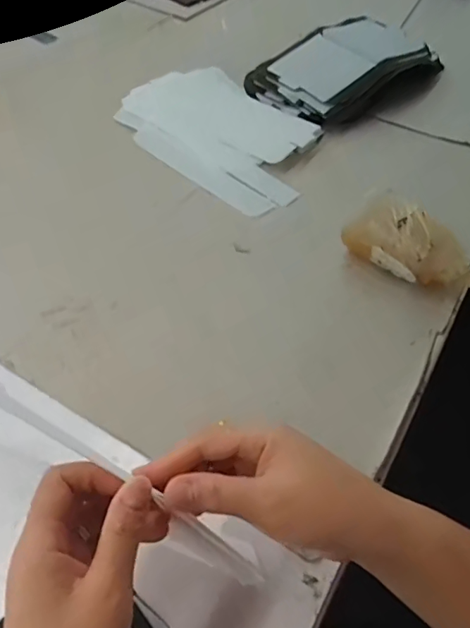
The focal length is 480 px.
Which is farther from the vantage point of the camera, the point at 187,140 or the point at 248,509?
the point at 187,140

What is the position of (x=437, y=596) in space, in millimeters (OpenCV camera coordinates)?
(105, 147, 251)

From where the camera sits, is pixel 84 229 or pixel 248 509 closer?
pixel 248 509

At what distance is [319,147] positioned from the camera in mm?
602

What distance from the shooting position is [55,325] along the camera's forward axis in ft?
1.427

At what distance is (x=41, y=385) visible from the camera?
0.396 metres

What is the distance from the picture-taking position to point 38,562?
0.213 metres

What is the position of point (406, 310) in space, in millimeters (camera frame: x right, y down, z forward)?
(154, -3, 432)

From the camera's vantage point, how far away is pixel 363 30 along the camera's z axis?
28.04 inches

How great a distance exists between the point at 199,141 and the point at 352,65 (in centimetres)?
24.5

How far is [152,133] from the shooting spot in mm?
600

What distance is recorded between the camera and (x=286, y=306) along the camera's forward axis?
1.511 ft

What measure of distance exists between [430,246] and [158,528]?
0.318 m

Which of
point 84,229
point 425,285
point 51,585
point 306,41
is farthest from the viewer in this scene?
point 306,41

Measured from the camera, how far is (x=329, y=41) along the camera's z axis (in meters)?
0.681

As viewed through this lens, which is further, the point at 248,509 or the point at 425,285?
the point at 425,285

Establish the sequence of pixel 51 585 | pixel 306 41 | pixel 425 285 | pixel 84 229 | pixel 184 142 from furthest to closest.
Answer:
pixel 306 41 > pixel 184 142 > pixel 84 229 > pixel 425 285 > pixel 51 585

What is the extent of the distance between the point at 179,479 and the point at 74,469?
0.175 ft

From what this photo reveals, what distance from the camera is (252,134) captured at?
1.998ft

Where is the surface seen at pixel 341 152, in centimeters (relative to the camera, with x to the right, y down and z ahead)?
(13.0, -19.7, 59.0)

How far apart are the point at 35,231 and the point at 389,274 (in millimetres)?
360

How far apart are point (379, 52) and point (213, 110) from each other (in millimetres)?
249

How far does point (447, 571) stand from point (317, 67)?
61.4cm
